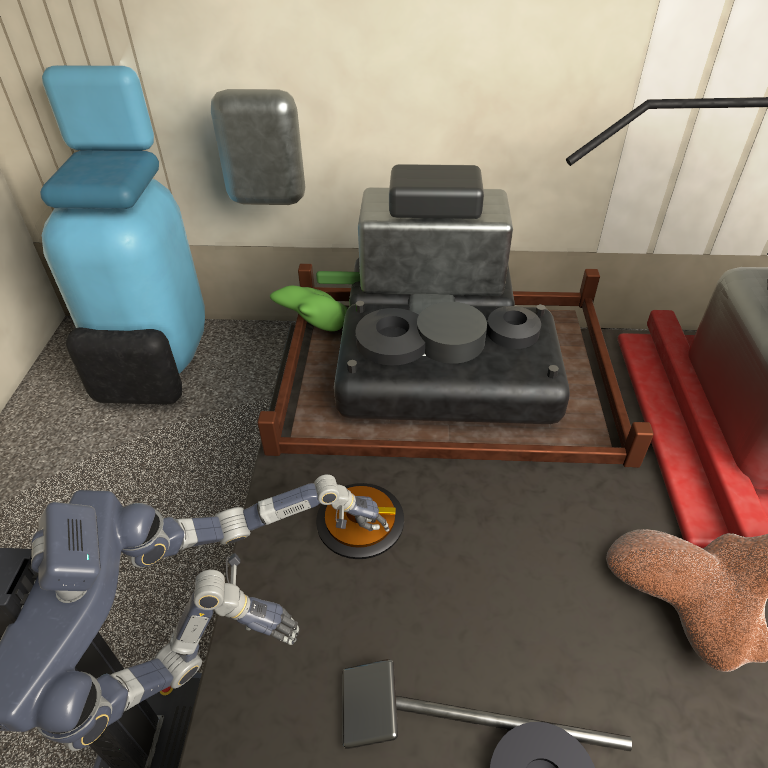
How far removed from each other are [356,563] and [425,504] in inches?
12.46

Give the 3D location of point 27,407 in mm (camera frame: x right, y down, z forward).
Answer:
(-2017, 133, 3615)

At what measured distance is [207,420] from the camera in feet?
11.560

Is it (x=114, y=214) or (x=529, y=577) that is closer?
(x=529, y=577)

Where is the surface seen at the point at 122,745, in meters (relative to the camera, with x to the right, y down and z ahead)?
(-0.772, 1.067, 1.885)

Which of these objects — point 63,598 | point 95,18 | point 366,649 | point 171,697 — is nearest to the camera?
point 63,598

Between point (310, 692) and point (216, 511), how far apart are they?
151.2 cm

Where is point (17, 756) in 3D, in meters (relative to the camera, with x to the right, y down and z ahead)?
(-1.332, 1.354, 2.322)

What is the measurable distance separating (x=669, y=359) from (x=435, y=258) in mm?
997

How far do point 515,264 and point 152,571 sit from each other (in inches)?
100.50

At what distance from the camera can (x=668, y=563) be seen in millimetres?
1857

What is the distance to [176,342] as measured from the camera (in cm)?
348.8

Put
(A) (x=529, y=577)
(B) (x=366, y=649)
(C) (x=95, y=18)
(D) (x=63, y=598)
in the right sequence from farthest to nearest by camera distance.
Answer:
(C) (x=95, y=18) → (A) (x=529, y=577) → (B) (x=366, y=649) → (D) (x=63, y=598)

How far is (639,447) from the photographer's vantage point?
2174 mm

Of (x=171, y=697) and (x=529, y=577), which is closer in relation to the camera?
(x=529, y=577)

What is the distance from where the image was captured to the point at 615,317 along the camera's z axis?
4004 mm

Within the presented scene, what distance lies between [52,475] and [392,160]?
2399 mm

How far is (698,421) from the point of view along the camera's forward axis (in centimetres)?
224.4

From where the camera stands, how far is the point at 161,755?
82.36 inches

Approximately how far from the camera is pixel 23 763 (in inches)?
90.77

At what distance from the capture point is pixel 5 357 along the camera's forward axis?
11.875 feet

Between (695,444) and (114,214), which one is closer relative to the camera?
(695,444)

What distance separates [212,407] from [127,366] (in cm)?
50.5
